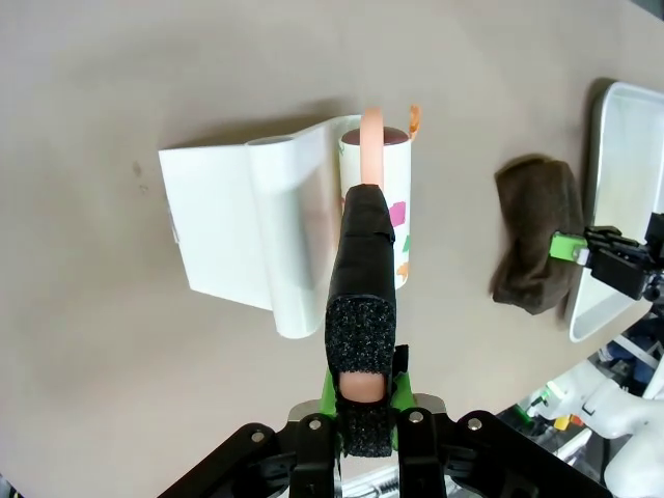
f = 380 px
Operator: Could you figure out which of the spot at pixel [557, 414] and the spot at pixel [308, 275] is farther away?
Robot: spot at pixel [557, 414]
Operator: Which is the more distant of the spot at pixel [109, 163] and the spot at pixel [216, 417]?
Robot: spot at pixel [216, 417]
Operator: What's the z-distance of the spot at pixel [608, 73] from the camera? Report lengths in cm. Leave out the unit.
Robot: 33.1
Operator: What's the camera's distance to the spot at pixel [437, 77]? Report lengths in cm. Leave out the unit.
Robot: 26.8
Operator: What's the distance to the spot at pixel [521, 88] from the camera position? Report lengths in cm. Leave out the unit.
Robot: 29.8
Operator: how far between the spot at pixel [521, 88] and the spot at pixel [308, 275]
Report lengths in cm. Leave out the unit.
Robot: 27.1
